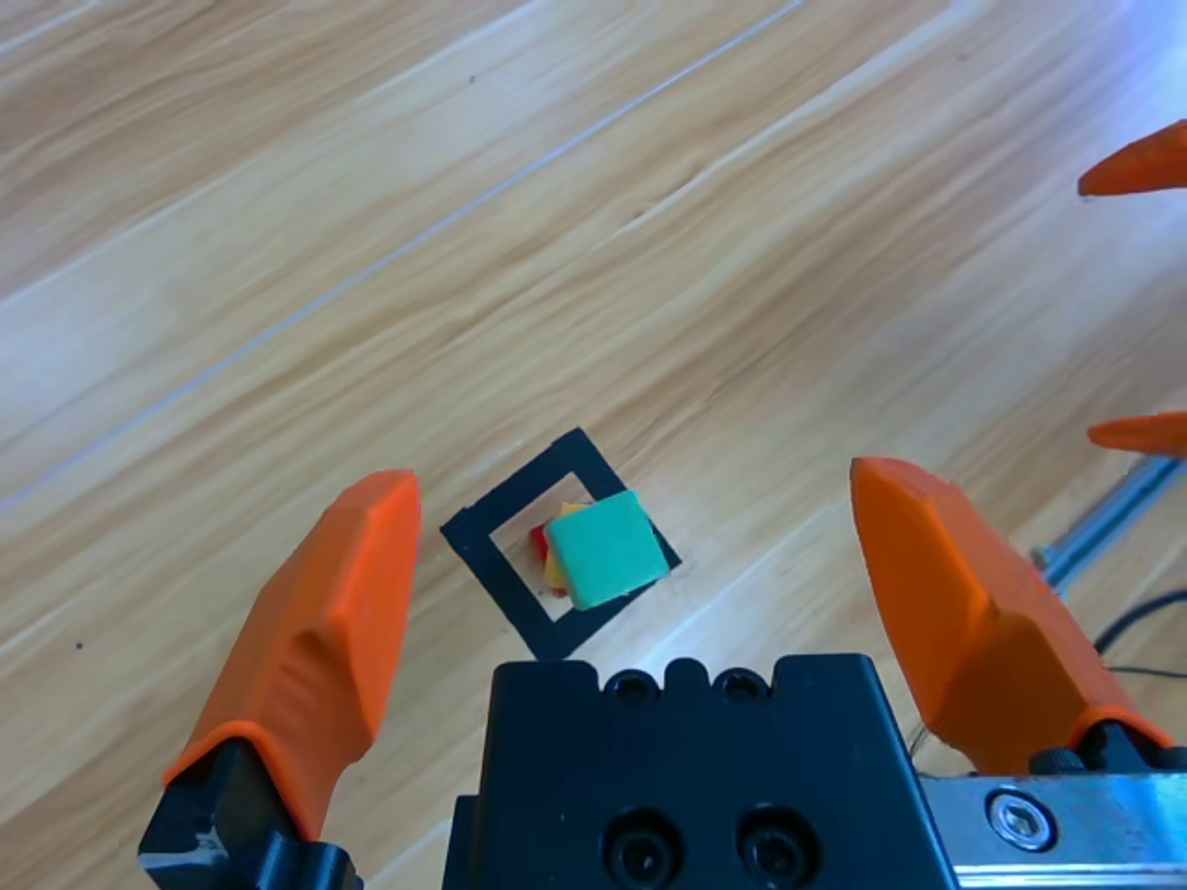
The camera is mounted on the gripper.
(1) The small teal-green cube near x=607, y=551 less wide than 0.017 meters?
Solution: no
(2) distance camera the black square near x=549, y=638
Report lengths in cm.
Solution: 41.7 centimeters
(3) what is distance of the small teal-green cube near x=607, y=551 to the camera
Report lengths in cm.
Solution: 31.0 centimeters
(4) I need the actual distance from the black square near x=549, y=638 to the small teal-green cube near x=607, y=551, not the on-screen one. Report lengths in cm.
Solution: 12.9 centimeters
